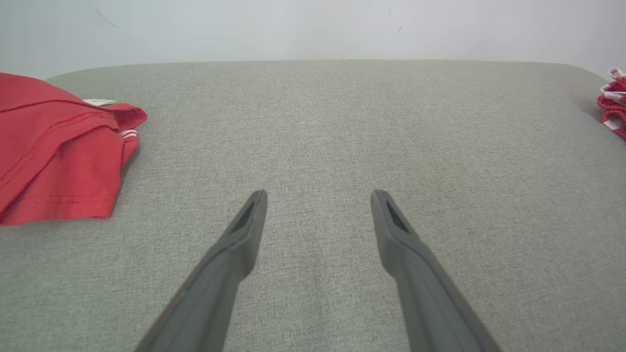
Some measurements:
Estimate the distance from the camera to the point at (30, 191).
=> It's roughly 0.173 metres from the lens.
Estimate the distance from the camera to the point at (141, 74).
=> It's roughly 0.352 metres from the lens.
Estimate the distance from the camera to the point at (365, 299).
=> It's roughly 0.180 metres from the lens.
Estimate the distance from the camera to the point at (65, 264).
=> It's roughly 0.176 metres from the lens.
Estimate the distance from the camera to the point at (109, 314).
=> It's roughly 0.163 metres from the lens.
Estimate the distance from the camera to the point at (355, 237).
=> It's roughly 0.203 metres from the lens.
